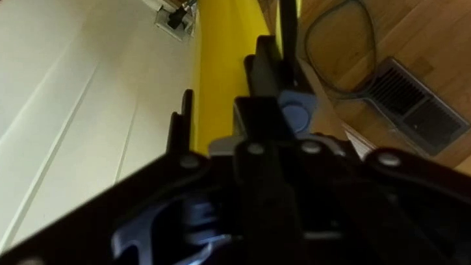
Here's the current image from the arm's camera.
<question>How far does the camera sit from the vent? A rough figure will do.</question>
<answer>About 1.3 m</answer>
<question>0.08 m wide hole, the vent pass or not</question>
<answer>Nope</answer>
